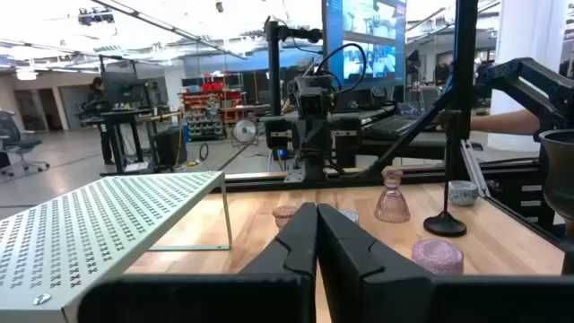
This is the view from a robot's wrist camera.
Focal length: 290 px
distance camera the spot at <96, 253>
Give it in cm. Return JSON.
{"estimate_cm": 25.4}
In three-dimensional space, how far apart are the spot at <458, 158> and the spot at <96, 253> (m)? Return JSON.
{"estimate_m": 0.769}
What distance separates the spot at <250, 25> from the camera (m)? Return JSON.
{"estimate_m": 4.415}
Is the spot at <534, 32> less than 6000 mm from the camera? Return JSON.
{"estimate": true}
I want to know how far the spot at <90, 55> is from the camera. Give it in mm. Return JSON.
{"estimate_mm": 4444}
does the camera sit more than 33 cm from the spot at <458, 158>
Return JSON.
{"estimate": true}
